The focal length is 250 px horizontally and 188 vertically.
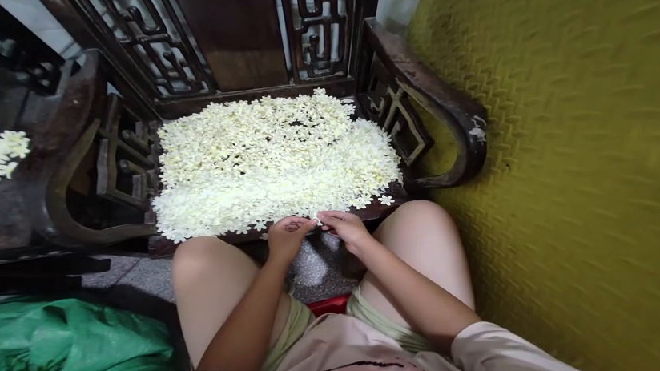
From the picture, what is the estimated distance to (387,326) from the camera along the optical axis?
1.158ft

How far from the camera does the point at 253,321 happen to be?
308 millimetres

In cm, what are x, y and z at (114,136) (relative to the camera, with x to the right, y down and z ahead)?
(-40.8, -12.2, 47.2)

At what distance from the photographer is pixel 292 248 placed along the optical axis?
0.39m

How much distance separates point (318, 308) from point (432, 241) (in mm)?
280

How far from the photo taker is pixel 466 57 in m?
0.44

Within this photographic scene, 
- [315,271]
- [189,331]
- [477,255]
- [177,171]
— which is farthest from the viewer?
[315,271]

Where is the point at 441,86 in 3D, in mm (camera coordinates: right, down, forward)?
(182, -214, 445)

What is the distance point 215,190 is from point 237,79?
385 mm

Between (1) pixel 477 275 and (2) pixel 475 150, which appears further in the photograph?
(1) pixel 477 275

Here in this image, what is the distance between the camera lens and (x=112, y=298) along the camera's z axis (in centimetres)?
75.6

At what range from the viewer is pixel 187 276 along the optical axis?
0.35 meters

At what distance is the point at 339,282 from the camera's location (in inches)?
31.04

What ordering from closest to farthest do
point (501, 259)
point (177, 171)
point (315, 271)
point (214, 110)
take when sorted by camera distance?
point (501, 259)
point (177, 171)
point (214, 110)
point (315, 271)

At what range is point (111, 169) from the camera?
1.422 feet

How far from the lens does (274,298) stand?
0.35 metres

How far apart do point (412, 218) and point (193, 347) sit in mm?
431

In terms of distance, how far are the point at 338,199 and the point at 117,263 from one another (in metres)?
0.84

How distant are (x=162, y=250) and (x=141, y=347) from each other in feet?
0.74

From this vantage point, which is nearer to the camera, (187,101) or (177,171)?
(177,171)

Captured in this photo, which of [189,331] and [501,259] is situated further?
[501,259]

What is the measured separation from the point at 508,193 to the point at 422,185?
240 mm

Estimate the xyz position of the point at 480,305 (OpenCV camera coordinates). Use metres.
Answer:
(0.281, 0.297, 0.460)
